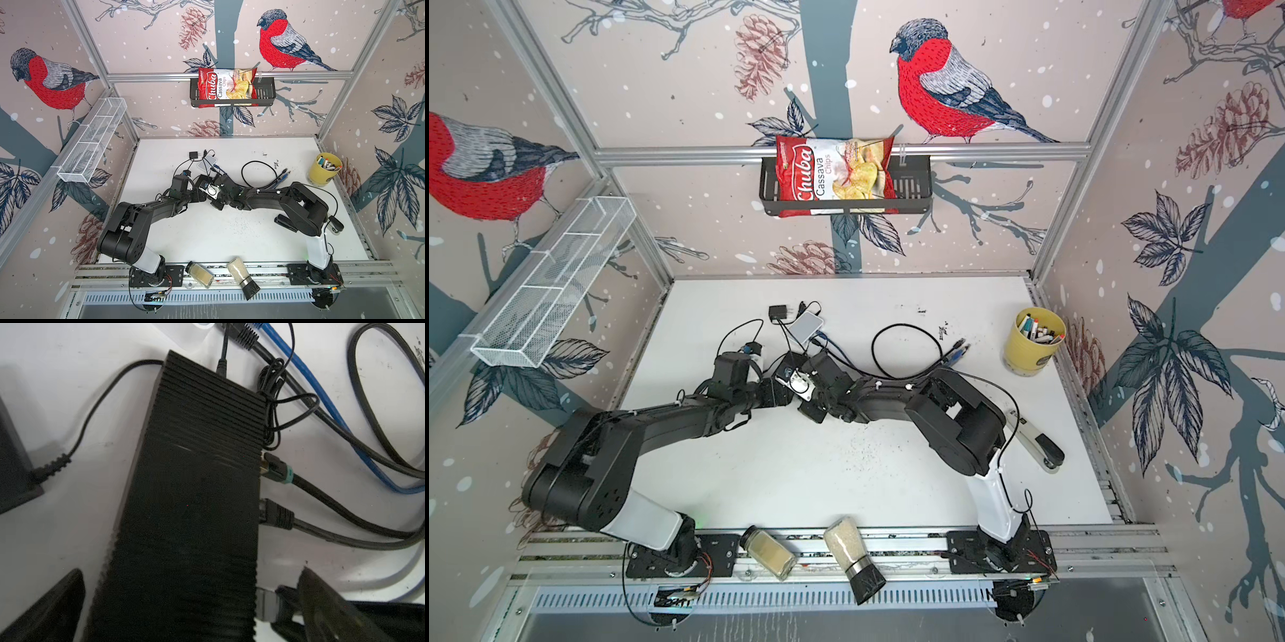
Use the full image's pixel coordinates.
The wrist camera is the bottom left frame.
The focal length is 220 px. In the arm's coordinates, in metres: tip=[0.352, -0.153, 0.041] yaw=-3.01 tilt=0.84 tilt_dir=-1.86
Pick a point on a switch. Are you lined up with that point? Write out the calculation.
Switch: pixel (193, 483)
Spot straight below the gripper: (187, 579)
Offset right in the picture ≈ 0.003 m
Offset up in the picture ≈ 0.040 m
Picture right, in the arm's axes = (cos(yaw), sin(yaw)) = (cos(-3.01), sin(-3.01)) = (-0.991, -0.131)
Picture up, in the arm's axes = (-sin(yaw), cos(yaw)) = (0.131, -0.991)
Move = offset right × picture right + offset up × picture up = 0.003 × (-0.991, -0.131) + 0.040 × (0.131, -0.991) = (0.002, -0.040) m
Goal = tip + move = (0.352, -0.153) + (0.002, -0.040) = (0.354, -0.193) m
Distance to move = √(0.002² + (-0.040)²) = 0.040 m
Lined up (within 0.02 m)? 0.040 ≥ 0.02, so no
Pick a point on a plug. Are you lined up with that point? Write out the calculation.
Plug: pixel (265, 603)
Spot straight below the gripper: (187, 579)
Offset right in the picture ≈ 0.042 m
Offset up in the picture ≈ -0.013 m
Picture right, in the arm's axes = (cos(yaw), sin(yaw)) = (cos(-3.01), sin(-3.01)) = (-0.991, -0.131)
Picture up, in the arm's axes = (-sin(yaw), cos(yaw)) = (0.131, -0.991)
Move = offset right × picture right + offset up × picture up = 0.042 × (-0.991, -0.131) + (-0.013) × (0.131, -0.991) = (-0.043, 0.007) m
Goal = tip + move = (0.352, -0.153) + (-0.043, 0.007) = (0.309, -0.146) m
Distance to move = √((-0.043)² + 0.007²) = 0.044 m
Lined up (within 0.02 m)? 0.044 ≥ 0.02, so no
